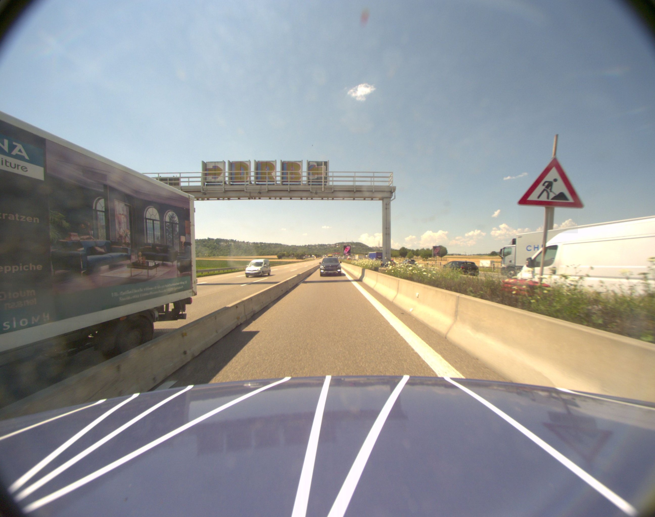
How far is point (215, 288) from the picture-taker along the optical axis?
14.3 m

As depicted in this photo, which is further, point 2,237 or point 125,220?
point 125,220

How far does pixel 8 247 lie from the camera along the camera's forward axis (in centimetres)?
219

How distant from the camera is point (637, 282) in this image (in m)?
5.30

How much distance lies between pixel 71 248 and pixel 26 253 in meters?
0.40

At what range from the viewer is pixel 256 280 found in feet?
64.0

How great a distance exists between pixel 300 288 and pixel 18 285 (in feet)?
36.9

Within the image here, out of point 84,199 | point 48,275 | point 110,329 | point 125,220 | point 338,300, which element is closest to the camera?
point 48,275

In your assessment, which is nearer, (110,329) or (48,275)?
(48,275)

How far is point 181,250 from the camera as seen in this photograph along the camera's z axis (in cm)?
473

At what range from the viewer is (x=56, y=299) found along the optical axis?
256 cm

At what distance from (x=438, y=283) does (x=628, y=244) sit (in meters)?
4.42

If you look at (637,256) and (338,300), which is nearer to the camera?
(637,256)

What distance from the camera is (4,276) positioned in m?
2.15

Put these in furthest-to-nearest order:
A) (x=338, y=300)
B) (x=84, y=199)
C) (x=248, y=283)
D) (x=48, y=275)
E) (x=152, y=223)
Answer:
(x=248, y=283) → (x=338, y=300) → (x=152, y=223) → (x=84, y=199) → (x=48, y=275)

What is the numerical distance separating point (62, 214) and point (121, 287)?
1167mm

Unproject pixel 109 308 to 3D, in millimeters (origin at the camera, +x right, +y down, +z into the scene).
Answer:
(-3025, 658, 3172)

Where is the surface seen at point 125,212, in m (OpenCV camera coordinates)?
(-3.06, -0.73, 3.46)

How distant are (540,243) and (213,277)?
27333 mm

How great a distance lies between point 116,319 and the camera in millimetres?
3259

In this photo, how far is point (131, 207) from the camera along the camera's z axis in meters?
3.57

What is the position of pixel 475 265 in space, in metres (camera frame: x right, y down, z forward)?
(11.61, 0.38, 18.24)

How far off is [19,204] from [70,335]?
149 centimetres
